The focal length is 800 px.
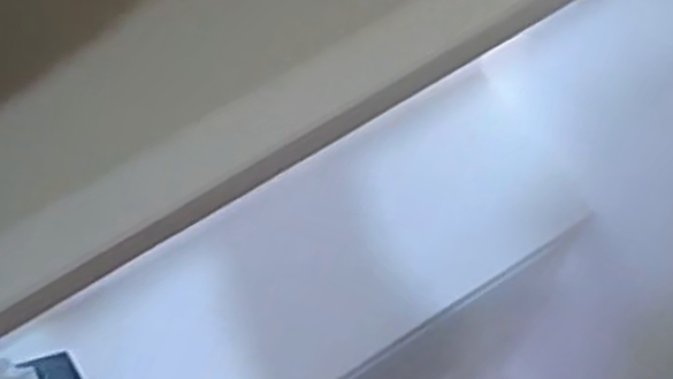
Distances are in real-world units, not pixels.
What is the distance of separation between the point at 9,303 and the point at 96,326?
46.1 cm

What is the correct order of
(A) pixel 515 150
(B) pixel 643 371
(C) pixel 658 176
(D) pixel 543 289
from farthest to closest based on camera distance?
(D) pixel 543 289
(B) pixel 643 371
(A) pixel 515 150
(C) pixel 658 176

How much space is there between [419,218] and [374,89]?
1.380 ft

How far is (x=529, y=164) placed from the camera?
2.278ft

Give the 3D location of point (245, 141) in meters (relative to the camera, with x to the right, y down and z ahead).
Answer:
(-0.033, -0.018, 0.306)

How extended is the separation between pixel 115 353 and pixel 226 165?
0.475 m

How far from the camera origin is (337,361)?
0.705 m

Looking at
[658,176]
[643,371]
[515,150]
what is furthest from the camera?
[643,371]

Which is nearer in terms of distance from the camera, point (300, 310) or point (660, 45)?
point (660, 45)

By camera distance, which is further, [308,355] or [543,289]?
[543,289]

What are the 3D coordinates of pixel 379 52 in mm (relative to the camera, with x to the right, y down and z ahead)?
(17, -54, 315)

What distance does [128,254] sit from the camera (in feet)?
1.009

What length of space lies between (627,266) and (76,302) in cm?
49.8

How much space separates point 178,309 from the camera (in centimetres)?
73.8

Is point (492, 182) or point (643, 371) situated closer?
point (492, 182)

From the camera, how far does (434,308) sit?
0.708 meters

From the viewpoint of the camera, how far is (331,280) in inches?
28.59

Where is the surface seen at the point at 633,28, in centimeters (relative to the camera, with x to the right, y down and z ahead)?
(20.6, -11.2, 54.0)

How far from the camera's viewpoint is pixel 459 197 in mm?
716

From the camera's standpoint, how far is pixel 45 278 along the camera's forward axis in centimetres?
29.5

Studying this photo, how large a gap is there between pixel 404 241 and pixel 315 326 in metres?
0.110

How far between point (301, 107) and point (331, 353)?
433 mm

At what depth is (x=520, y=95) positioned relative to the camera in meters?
0.690
